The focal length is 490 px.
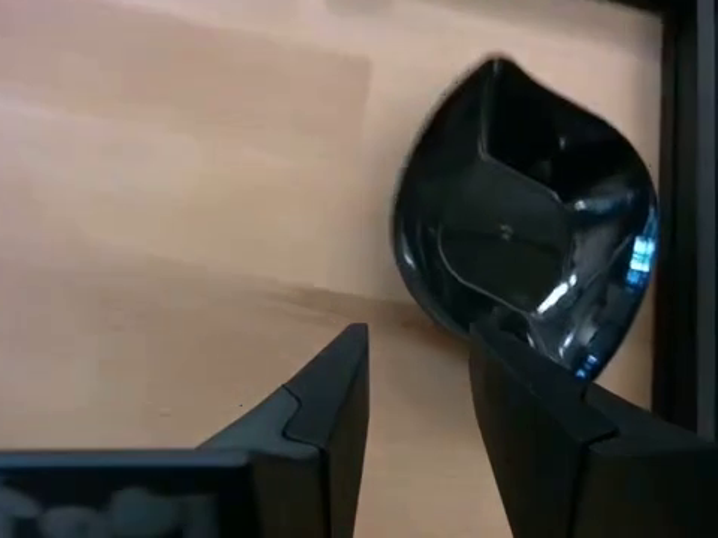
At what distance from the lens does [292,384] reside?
0.075 metres

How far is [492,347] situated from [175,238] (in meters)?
0.113

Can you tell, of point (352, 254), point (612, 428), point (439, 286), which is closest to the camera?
point (612, 428)

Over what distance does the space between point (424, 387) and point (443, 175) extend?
0.227 ft

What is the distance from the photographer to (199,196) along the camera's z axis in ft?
0.543

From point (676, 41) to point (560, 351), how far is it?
0.458ft

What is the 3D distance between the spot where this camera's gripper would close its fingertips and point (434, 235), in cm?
5.2

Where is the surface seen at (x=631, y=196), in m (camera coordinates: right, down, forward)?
(0.087, -0.023, 0.150)

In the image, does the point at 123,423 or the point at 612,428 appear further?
the point at 123,423

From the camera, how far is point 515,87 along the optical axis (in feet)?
0.502

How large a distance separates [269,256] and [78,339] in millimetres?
63

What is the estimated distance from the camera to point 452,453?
15.6cm

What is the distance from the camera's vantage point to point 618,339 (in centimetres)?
14.3

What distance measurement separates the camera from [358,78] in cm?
17.9

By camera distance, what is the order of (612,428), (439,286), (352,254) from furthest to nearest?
(352,254) → (439,286) → (612,428)

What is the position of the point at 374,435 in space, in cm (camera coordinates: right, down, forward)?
(0.5, 5.3, 15.6)

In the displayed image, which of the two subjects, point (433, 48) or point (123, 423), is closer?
point (123, 423)

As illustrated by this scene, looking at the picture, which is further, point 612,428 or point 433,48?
point 433,48

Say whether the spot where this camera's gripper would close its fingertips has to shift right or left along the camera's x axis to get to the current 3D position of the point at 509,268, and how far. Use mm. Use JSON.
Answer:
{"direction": "right", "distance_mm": 32}

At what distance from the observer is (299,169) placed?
171mm

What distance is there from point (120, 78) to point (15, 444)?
121 mm

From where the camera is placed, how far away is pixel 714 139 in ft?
0.554

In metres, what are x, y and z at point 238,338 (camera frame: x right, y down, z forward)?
(-0.038, 0.022, 0.158)

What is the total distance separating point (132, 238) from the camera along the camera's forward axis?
0.528 ft

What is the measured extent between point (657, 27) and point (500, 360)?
7.38 inches

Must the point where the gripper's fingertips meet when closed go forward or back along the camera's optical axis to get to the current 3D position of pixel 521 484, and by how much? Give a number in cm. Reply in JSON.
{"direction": "back", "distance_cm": 3.1}

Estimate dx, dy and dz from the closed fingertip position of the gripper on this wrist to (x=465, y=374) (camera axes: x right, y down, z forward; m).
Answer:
(0.020, 0.017, 0.054)
